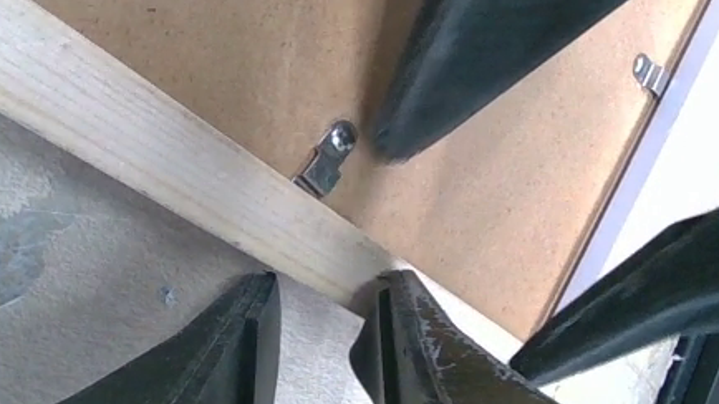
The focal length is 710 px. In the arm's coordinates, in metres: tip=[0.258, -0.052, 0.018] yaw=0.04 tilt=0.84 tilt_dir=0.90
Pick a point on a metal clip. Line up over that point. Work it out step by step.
Metal clip: at (318, 174)
Going straight down, the gripper lands at: (329, 289)
Error right in the image ~ 0.000 m
Error up in the image ~ 0.024 m
Image right, in the arm's axes = (cos(yaw), sin(yaw)) = (cos(0.04), sin(0.04)) = (0.999, 0.040)
Image up, in the arm's axes = (-sin(yaw), cos(yaw)) = (-0.040, 0.999)
Move = error right * image right + error up * image up = 0.000 * (0.999, 0.040) + 0.024 * (-0.040, 0.999) = (-0.001, 0.024) m
Target = tip + move = (0.258, -0.052) + (-0.001, 0.024) = (0.257, -0.028) m
Distance to move = sqrt((-0.001)**2 + 0.024**2) = 0.024 m
Lined up already (within 0.02 m)? 0.024 >= 0.02, so no
